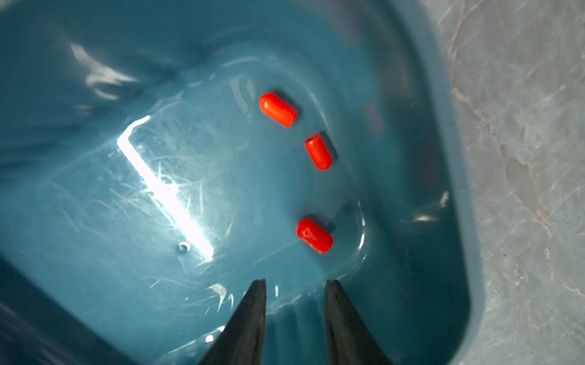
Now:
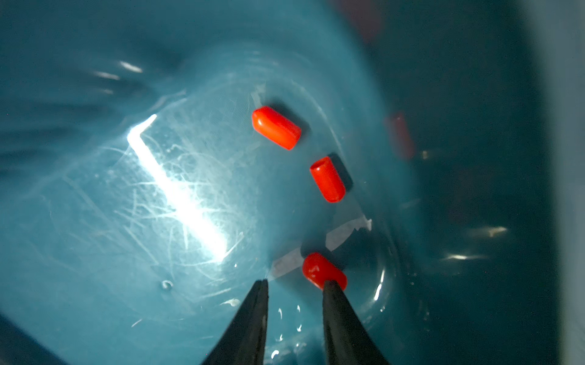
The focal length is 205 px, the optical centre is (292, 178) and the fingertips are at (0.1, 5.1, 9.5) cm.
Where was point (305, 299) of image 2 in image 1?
[299, 257]
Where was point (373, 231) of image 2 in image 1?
[354, 194]
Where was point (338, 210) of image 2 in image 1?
[327, 178]
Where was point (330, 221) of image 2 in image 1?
[320, 188]
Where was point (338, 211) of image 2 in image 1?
[326, 179]
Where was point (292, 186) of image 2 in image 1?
[290, 158]
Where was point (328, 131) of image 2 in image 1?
[318, 113]
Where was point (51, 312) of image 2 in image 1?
[78, 276]
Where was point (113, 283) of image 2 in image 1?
[136, 246]
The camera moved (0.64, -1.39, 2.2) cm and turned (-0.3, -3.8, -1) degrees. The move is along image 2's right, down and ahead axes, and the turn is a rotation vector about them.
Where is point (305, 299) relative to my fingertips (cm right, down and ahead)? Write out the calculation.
Same point in image 1: (299, 257)
Lens distortion: small
Corrected for the turn = (299, 257) rotated by (0.3, 3.8, 1) degrees = (311, 256)
Parallax in y = 256 - 299 = -43 px
Pixels from centre = 256 - 178 = 78 px
Depth = (focal length * move down - pixels from centre * move ahead) / parallax = (205 * (-1.39) - 78 * 2.2) / (-43) = (-284.95 - 171.6) / (-43) = -456.55 / (-43) = 10.6 cm
Right of the camera ~ 0.6 cm
Down from the camera ~ 5.8 cm
Offset = (right, down, depth) - fingertips = (0.6, 5.8, 10.6) - (0.1, 5.1, 9.5) = (0.5, 0.7, 1.1) cm
Between the fingers? maybe
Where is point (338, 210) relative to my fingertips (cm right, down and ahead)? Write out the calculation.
Same point in image 1: (327, 178)
Lens distortion: small
Corrected for the turn = (327, 178) rotated by (0.3, 3.8, 1) degrees = (341, 178)
Parallax in y = 178 - 210 = -32 px
Pixels from centre = 178 - 178 = 0 px
Depth = (focal length * move down - pixels from centre * move ahead) / parallax = (205 * (-1.39) - 0 * 2.2) / (-32) = (-284.95 - 0) / (-32) = -284.95 / (-32) = 8.9 cm
Right of the camera = (x - centre x) * depth / focal length = (338 - 292) * 8.9 / 205 = 2.0 cm
Down from the camera = (y - centre y) * depth / focal length = (210 - 178) * 8.9 / 205 = 1.4 cm
Offset = (right, down, depth) - fingertips = (2.0, 1.4, 8.9) - (0.1, 5.1, 9.5) = (1.9, -3.7, -0.6) cm
Between the fingers? no
